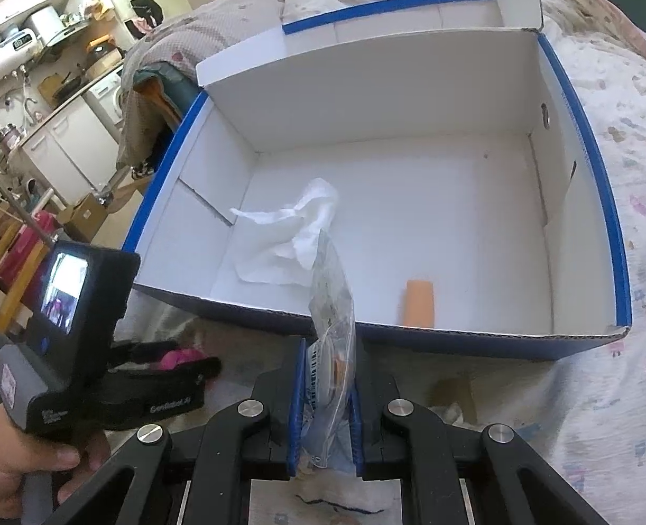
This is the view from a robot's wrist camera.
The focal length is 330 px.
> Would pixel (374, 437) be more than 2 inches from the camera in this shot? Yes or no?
yes
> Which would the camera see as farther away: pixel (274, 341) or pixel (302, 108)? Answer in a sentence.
Of the pair pixel (274, 341) and pixel (302, 108), the one farther out is pixel (302, 108).
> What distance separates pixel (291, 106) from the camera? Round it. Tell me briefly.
Measured from the camera, pixel (291, 106) is 12 inches away.
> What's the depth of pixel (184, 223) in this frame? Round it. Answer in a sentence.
In this image, the depth of pixel (184, 223) is roughly 12 inches.
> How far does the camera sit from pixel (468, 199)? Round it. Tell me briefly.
Judging by eye, pixel (468, 199) is 10 inches from the camera.
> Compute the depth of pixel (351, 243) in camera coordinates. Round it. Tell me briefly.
Looking through the camera, pixel (351, 243) is about 12 inches away.
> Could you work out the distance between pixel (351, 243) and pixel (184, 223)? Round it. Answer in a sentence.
A straight line from pixel (351, 243) to pixel (184, 223) would be 6 inches long.
